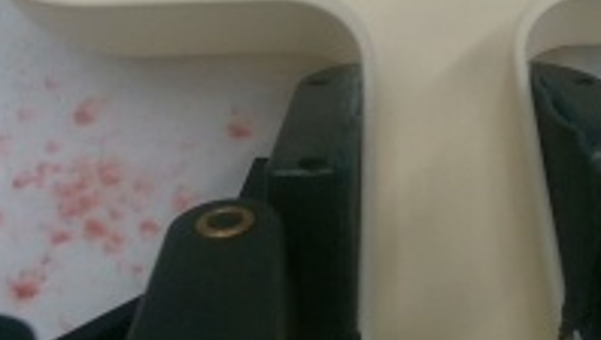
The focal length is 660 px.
[INFO] depth of the handle near (444, 302) (inches): 4
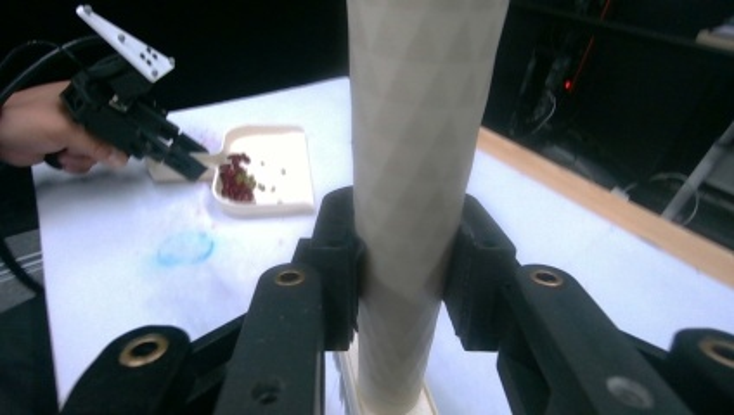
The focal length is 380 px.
[INFO] depth of the dustpan near (263, 170) (inches): 18
